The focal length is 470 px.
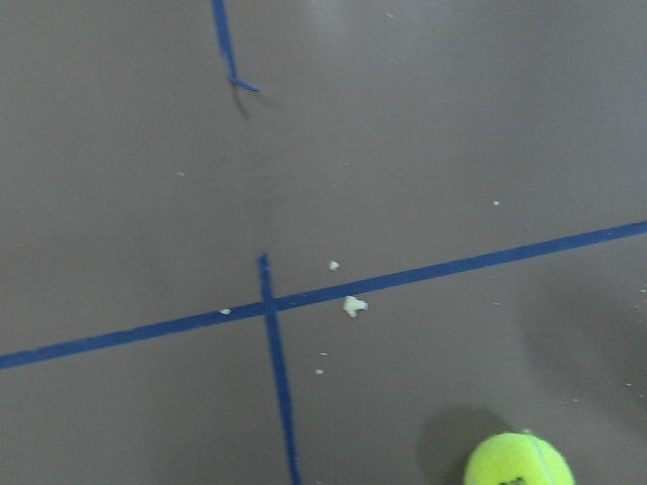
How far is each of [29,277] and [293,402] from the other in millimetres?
209

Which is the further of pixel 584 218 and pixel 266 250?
pixel 584 218

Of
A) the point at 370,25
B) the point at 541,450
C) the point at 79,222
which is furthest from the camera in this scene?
the point at 370,25

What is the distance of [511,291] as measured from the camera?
14.27 inches

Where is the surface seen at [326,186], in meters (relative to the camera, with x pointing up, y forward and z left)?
(0.044, 0.358, -0.002)

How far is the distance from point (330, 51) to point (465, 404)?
29.0 centimetres

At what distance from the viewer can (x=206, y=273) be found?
0.345 metres

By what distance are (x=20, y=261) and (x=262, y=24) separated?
251 mm

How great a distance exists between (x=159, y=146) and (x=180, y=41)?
8.3cm

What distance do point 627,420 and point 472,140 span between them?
248 mm

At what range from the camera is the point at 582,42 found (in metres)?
0.386

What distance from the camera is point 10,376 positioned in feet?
1.077

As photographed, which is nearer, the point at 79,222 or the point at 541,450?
the point at 541,450

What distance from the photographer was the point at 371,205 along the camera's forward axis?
0.359m

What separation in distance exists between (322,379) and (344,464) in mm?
62

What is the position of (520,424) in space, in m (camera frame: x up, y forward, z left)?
(-0.136, 0.354, -0.148)

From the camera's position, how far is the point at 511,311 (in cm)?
36.1

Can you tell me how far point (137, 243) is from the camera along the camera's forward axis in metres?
0.342

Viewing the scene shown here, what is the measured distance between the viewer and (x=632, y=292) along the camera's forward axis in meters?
0.371

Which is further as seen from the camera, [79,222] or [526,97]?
[526,97]

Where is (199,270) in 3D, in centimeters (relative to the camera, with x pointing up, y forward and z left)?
(-1.9, 34.4, 9.1)

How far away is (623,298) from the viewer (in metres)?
0.369

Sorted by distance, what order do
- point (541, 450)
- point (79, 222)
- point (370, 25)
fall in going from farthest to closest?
point (370, 25) > point (79, 222) > point (541, 450)
